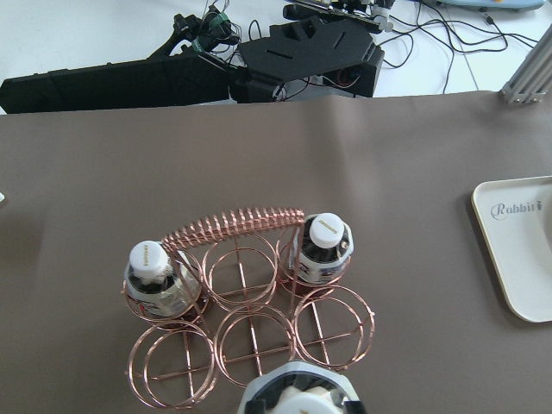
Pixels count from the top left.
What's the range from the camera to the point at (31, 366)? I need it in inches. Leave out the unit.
20.0
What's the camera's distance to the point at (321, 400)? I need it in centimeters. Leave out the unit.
15.9
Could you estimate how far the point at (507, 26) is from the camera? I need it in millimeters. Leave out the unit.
972
